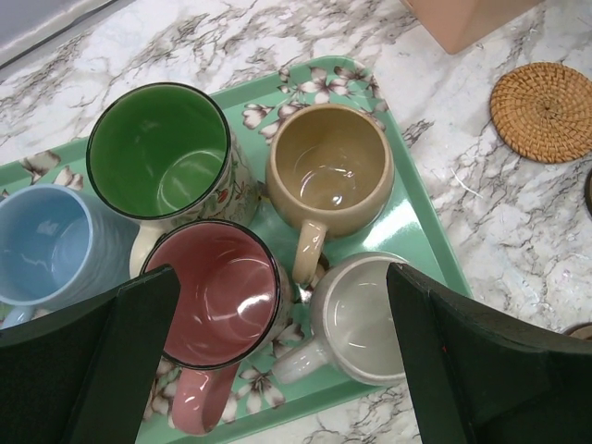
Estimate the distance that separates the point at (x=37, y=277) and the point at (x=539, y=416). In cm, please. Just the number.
36.1
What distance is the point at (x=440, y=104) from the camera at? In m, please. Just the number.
0.361
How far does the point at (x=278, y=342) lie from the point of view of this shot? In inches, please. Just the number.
12.4
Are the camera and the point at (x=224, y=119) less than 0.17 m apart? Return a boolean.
False
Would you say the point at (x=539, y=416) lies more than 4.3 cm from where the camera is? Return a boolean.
True
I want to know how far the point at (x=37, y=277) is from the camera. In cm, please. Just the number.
30.6
